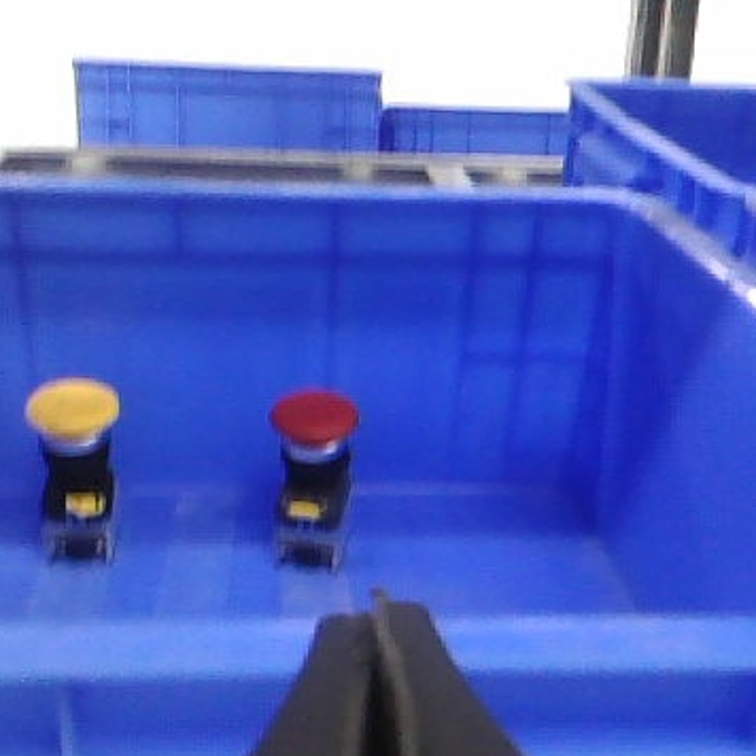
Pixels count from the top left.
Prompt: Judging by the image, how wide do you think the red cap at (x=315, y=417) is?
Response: 0.037 meters wide.

